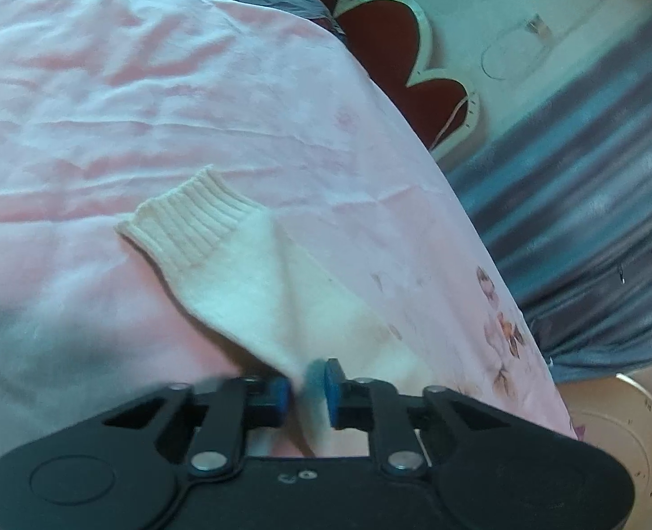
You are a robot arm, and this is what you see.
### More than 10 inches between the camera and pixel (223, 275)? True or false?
False.

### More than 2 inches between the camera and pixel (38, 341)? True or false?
True.

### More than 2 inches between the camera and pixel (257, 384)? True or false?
True.

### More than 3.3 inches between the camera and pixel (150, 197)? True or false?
True.

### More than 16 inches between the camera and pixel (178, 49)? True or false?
False.

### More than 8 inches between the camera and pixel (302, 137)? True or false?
True.

